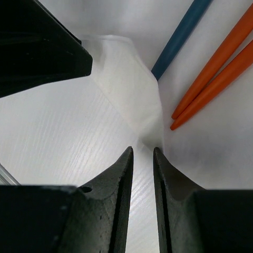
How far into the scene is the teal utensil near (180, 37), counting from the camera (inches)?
4.6
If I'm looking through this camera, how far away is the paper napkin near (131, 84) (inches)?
5.7
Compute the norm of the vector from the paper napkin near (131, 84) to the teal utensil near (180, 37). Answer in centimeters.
4.6
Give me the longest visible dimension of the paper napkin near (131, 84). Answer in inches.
3.5
